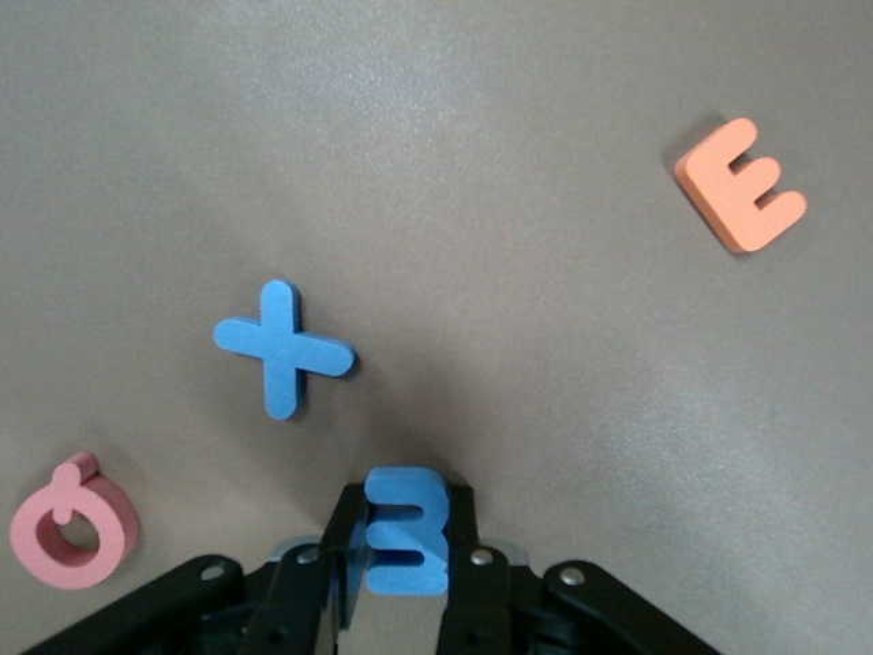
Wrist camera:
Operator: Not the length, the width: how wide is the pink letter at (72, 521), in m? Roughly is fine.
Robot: That'd be about 0.03m.
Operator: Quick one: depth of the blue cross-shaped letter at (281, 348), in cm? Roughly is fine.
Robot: Its depth is about 14cm.
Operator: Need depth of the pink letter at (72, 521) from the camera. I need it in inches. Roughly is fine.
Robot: Depth: 6in.
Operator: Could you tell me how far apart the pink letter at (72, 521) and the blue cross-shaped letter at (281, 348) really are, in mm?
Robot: It's about 87mm.
